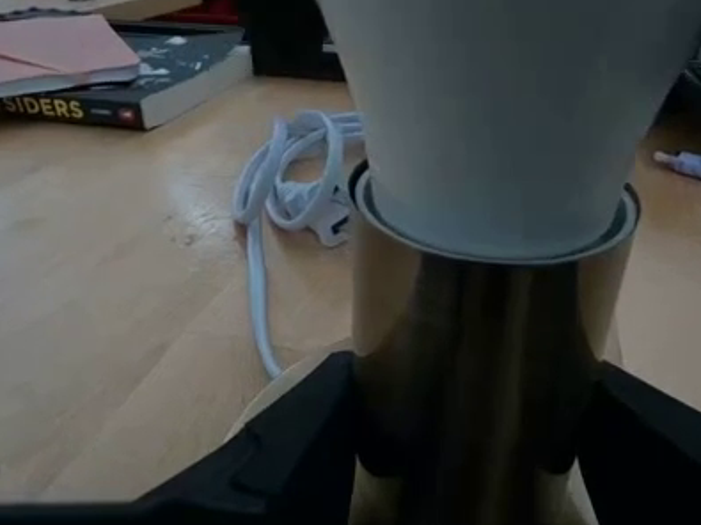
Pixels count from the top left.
Distance from the claw tips to the brass socket @ <483, 398> is estimated at 3.0 cm.
Seen from the hand camera, aiming at the bulb @ <496, 78> calls for a shift up.
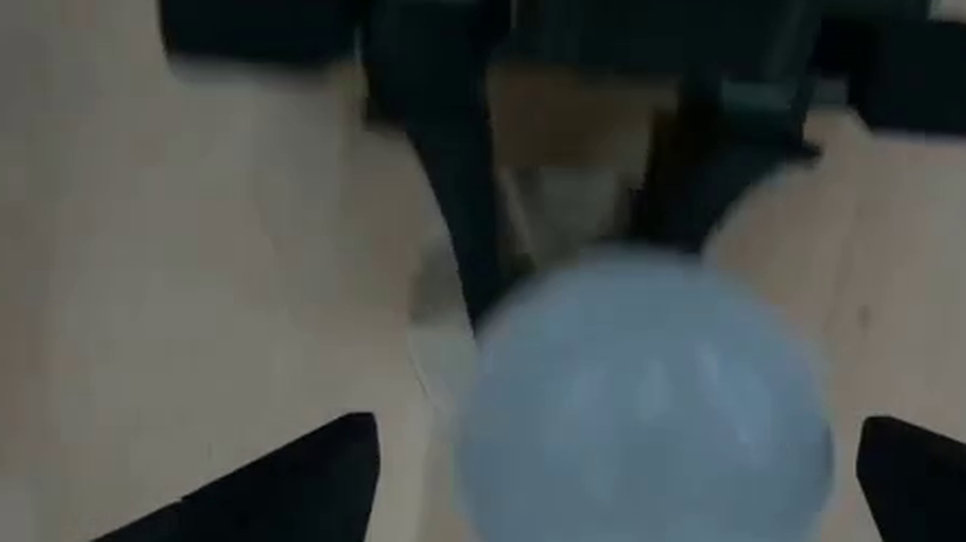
Distance from the claw tips to the bulb @ <642, 463> is estimated at 0.7 cm.
